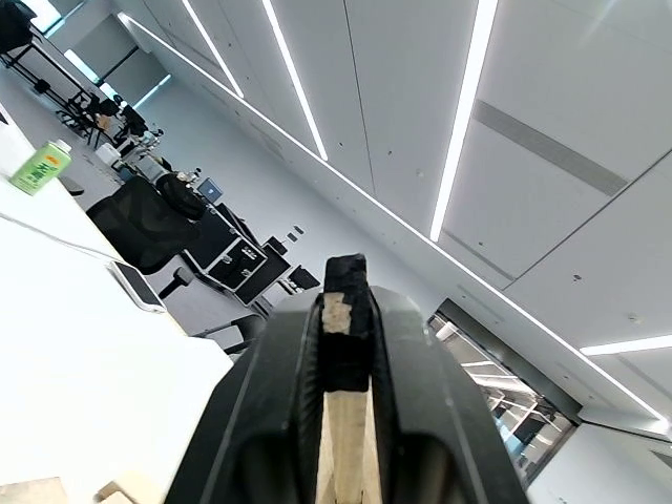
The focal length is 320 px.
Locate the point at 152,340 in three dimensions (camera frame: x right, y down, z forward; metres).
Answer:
(-0.372, 0.129, 0.625)

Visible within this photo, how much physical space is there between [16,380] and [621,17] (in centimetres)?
214.5

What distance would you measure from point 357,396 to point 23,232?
0.79m

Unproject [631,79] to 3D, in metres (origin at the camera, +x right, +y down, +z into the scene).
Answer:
(1.316, -0.893, 1.428)

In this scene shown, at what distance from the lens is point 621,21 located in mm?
1295

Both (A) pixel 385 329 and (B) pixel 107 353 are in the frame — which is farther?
(B) pixel 107 353

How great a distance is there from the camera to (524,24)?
62.30 inches

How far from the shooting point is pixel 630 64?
1.39 meters

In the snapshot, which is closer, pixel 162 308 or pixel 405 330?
pixel 405 330

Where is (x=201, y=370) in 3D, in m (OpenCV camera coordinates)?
(-0.300, 0.202, 0.674)

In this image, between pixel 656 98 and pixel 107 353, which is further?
pixel 656 98

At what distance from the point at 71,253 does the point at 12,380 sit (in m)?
0.43

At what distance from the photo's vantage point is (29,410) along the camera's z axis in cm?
32.2

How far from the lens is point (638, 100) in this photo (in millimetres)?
1469

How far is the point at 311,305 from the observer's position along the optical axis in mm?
84

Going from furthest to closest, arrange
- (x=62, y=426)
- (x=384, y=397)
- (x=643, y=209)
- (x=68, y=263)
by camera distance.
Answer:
(x=643, y=209)
(x=68, y=263)
(x=62, y=426)
(x=384, y=397)

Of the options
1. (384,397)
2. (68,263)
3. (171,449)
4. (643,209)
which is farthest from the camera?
(643,209)

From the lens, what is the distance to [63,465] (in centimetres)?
30.2

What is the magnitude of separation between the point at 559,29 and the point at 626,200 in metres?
1.07

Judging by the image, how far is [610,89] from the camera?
1.52 metres

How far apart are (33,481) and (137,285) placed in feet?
1.88

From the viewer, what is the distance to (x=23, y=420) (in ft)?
1.01

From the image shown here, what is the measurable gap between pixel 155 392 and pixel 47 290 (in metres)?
0.24
